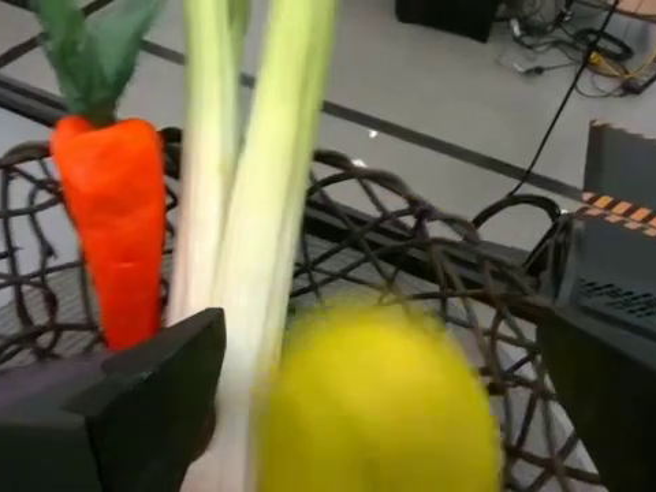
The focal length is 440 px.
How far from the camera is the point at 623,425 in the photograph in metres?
0.077

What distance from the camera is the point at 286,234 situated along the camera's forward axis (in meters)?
0.154

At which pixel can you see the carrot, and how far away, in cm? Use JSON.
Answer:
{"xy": [112, 224], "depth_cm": 16.1}

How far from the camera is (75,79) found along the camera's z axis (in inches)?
6.00

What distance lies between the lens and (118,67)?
14.5cm

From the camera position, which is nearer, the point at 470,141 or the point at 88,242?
the point at 88,242

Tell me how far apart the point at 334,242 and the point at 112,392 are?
0.234m

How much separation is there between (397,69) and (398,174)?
65.8 cm

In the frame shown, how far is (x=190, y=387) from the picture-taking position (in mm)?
87

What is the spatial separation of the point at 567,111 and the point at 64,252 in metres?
2.095

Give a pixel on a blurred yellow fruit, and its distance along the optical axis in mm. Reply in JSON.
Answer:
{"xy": [375, 401], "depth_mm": 139}

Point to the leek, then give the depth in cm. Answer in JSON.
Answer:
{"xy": [257, 205], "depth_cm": 15.4}

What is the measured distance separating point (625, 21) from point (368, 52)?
152.7 cm

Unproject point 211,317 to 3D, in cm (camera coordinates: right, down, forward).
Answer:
(-2.6, 1.6, 9.8)

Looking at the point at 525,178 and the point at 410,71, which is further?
the point at 410,71

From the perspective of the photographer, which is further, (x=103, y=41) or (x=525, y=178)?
(x=525, y=178)

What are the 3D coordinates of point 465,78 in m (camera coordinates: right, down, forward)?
(0.614, -0.748, 1.954)

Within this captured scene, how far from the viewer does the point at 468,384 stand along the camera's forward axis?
0.149 m

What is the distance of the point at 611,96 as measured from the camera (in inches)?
78.08

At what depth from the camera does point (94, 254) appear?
0.544 ft
